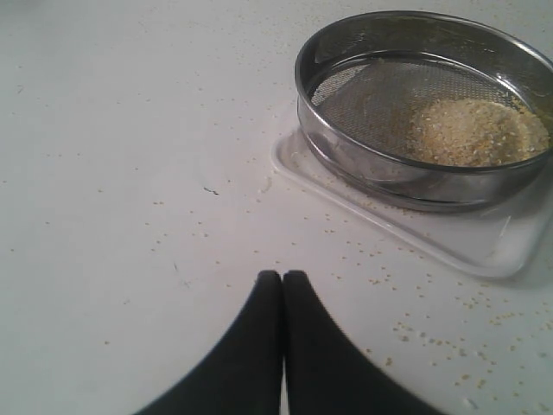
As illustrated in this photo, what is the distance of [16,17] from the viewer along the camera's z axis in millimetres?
556

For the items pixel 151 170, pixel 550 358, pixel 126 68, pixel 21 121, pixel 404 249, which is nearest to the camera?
pixel 550 358

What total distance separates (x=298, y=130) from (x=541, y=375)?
0.237 metres

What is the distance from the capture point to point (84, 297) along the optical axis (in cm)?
25.6

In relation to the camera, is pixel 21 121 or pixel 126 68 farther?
pixel 126 68

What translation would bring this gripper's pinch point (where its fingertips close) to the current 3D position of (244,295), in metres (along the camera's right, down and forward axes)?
(-0.020, 0.032, 0.136)

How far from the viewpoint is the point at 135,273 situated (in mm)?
268

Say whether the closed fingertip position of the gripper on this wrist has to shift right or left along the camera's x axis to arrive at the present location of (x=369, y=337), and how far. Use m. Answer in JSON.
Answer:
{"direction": "right", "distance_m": 0.050}

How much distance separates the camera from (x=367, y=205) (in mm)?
306

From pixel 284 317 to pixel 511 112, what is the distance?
1.027 ft

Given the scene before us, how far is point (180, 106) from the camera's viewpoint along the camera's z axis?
400 millimetres

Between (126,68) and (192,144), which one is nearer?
(192,144)

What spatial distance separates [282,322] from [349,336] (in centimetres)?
16.1

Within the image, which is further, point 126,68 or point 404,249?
point 126,68

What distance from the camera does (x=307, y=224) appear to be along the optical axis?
0.971 ft

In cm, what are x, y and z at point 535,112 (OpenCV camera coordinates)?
(20.8, -6.0, 34.3)

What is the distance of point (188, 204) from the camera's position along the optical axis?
31.1 centimetres

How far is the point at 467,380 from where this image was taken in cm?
21.8

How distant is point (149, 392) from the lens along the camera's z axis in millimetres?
216

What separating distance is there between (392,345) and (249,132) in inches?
8.29

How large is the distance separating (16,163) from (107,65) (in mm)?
161

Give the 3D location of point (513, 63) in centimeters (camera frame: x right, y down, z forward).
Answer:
(19.9, -10.4, 35.8)

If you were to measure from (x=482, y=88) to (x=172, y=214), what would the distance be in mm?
292

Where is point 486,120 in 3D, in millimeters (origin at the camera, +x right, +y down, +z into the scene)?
(160, -51, 324)

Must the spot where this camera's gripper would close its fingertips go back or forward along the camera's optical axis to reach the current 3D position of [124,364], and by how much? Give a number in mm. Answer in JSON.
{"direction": "forward", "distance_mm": 107}

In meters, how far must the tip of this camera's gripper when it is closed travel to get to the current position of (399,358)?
0.138

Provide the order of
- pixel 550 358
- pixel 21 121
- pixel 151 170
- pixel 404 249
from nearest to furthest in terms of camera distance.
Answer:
pixel 550 358
pixel 404 249
pixel 151 170
pixel 21 121
